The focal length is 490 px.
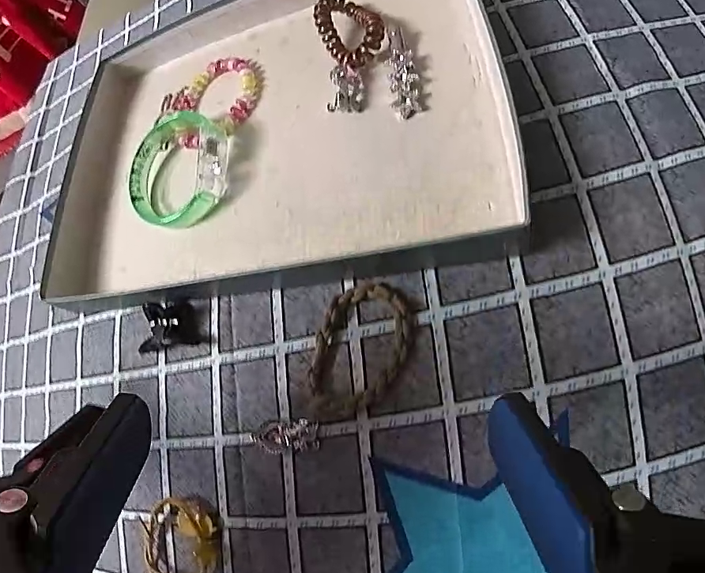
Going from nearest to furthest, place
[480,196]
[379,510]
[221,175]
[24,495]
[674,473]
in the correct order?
[24,495] → [674,473] → [379,510] → [480,196] → [221,175]

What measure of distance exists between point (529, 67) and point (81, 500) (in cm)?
26.8

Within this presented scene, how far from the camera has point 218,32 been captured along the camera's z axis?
1.046ft

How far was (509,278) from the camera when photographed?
20.8cm

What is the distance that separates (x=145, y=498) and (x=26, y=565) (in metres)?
0.215

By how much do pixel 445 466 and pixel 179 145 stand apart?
10.06 inches

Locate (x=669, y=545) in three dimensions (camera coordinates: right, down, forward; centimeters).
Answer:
(5.5, 4.5, 6.2)

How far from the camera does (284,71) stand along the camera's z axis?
0.947 ft

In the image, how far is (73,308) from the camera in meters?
0.282

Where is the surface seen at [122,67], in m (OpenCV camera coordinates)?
(-0.189, -0.182, 0.343)

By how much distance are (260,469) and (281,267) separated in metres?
0.100

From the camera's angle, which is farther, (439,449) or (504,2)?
(504,2)

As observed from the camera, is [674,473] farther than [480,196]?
No

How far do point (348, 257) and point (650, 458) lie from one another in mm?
155

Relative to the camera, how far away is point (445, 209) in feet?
0.744

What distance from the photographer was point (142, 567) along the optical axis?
230 mm

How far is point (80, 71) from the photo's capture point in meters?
0.415

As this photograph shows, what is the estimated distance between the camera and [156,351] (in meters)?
0.267

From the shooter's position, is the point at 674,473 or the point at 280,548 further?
the point at 280,548

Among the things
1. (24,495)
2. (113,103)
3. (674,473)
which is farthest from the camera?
(113,103)

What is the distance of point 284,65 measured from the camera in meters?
0.291

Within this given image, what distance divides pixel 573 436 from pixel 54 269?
31.8 centimetres

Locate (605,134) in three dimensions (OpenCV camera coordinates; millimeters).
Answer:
(125, -73, 208)
